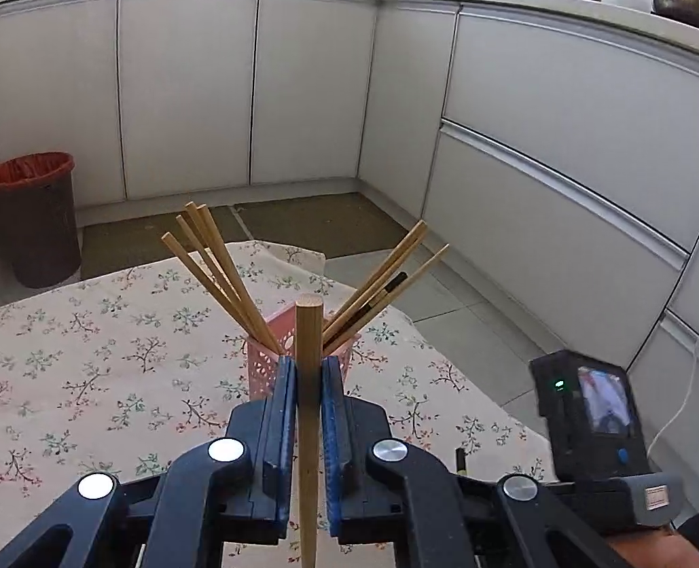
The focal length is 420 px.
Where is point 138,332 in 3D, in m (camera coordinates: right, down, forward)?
(-0.250, 0.060, 0.454)

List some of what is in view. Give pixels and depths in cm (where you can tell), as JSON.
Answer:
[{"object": "pink perforated holder", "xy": [265, 367]}, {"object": "wooden chopstick", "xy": [308, 475]}, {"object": "red-lined brown waste bin", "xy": [37, 224], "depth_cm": 76.0}, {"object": "floral tablecloth", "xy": [94, 367], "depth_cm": 40.0}]

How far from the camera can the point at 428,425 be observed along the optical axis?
16.26 inches

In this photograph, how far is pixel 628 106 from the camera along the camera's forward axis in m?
0.58

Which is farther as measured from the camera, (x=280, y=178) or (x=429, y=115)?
(x=280, y=178)

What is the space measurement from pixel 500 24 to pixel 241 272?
0.78m

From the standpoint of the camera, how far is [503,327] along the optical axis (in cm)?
99.1

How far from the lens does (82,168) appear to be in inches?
38.72

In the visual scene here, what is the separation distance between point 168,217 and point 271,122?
0.43m

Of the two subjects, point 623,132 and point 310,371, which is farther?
point 623,132

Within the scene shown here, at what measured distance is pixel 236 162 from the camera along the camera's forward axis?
1226 millimetres

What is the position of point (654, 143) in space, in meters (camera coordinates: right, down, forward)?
(0.537, -0.233, 0.555)

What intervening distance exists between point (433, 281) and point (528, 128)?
480mm

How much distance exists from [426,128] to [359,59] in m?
0.35

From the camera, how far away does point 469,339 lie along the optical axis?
0.94 m

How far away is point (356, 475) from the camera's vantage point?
0.244ft

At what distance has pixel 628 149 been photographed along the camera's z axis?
1.988ft

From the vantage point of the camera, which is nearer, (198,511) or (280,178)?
(198,511)
